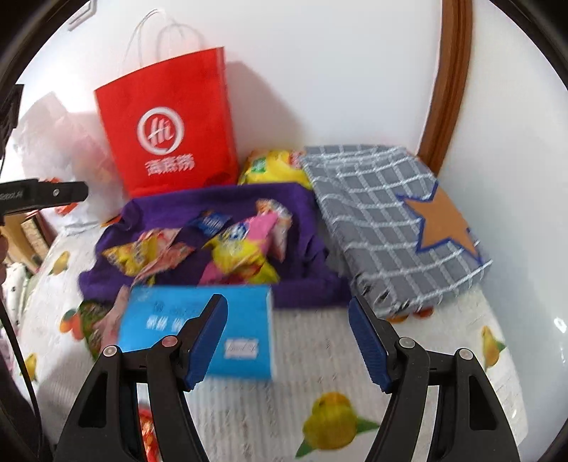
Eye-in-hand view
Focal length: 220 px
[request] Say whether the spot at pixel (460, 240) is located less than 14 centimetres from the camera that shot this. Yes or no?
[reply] No
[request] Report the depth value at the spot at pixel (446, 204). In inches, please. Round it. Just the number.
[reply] 13
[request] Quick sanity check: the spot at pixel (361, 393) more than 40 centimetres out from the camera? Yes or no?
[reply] No
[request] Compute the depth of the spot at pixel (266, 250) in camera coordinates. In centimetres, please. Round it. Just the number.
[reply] 24
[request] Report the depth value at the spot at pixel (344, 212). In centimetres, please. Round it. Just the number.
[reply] 28
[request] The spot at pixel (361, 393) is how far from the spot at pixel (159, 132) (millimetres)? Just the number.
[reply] 445
